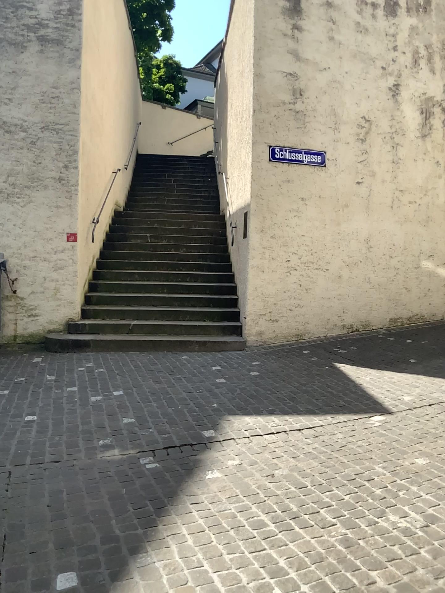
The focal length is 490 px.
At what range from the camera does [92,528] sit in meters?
2.52

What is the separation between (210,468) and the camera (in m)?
3.25

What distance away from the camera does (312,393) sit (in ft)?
15.8

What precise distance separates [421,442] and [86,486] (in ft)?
7.74

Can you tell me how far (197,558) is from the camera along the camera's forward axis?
2.24 meters

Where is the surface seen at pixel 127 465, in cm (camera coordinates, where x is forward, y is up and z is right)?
(330, -114, -64)

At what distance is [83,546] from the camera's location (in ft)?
7.70

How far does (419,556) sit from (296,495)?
74 centimetres

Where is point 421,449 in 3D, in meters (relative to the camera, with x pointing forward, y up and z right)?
(3.46, -1.08, 1.39)

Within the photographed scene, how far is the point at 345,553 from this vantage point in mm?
2287

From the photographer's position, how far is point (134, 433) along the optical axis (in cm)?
390

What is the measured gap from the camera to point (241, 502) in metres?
2.77

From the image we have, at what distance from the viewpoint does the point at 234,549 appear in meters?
2.31

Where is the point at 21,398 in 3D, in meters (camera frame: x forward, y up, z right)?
(4.66, -0.98, -1.91)
